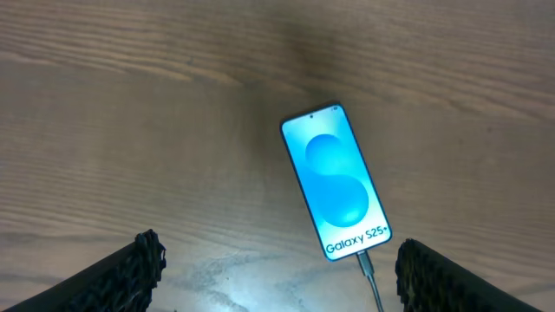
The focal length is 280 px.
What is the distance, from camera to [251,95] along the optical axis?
322 mm

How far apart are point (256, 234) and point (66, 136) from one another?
0.239m

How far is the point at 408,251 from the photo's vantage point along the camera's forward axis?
91 millimetres

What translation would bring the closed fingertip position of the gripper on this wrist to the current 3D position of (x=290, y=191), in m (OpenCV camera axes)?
(0.012, 0.004, 0.212)

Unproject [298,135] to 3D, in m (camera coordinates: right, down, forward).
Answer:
(0.021, -0.023, 0.307)

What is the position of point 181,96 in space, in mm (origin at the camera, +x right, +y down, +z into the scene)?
(-112, -68, 321)

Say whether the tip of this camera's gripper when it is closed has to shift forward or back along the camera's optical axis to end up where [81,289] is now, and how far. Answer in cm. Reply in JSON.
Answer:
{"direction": "back", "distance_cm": 3.3}

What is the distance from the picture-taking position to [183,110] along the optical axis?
1.045 feet

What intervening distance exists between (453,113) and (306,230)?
21.6cm

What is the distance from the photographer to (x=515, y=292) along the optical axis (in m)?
0.295

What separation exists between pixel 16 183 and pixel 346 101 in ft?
1.233

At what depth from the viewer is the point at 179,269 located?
0.963 feet

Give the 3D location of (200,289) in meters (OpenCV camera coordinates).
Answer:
(-0.082, 0.138, 0.291)

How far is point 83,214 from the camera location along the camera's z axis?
0.985 ft

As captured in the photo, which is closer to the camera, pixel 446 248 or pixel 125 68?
pixel 446 248

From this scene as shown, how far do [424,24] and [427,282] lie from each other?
13.83 inches

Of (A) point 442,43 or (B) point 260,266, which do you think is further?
(A) point 442,43

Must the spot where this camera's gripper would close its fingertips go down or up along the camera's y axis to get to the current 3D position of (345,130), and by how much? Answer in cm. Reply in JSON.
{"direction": "up", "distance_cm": 6.2}

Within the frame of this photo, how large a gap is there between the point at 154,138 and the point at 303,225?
0.626 feet

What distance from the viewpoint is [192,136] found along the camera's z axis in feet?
1.031

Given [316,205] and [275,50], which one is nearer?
[316,205]

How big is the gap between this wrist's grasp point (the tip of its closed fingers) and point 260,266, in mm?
217

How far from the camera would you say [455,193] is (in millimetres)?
309

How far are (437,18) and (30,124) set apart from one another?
0.492 metres

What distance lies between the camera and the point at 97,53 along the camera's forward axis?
12.89 inches
